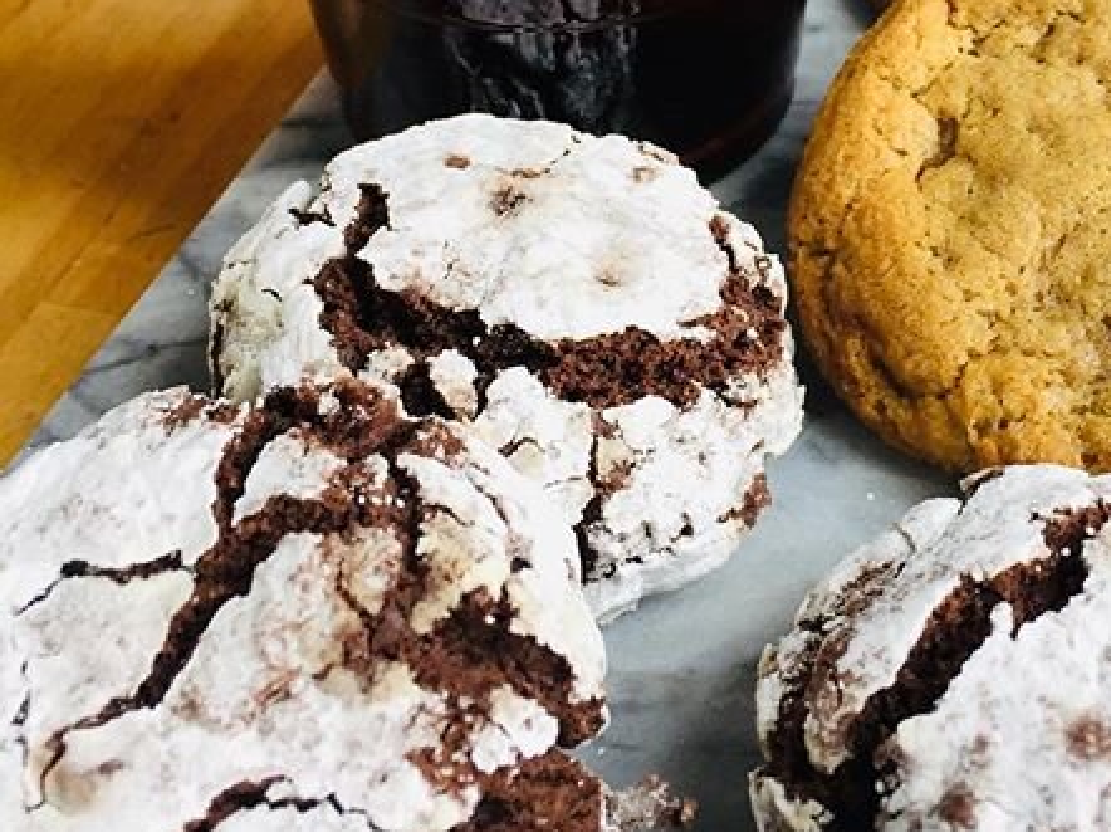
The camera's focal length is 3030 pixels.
- lens-to-chocolate crinkle cookie at (539, 325) distance: 0.327 m
- the chocolate crinkle cookie at (539, 325) length estimate: 0.062 m
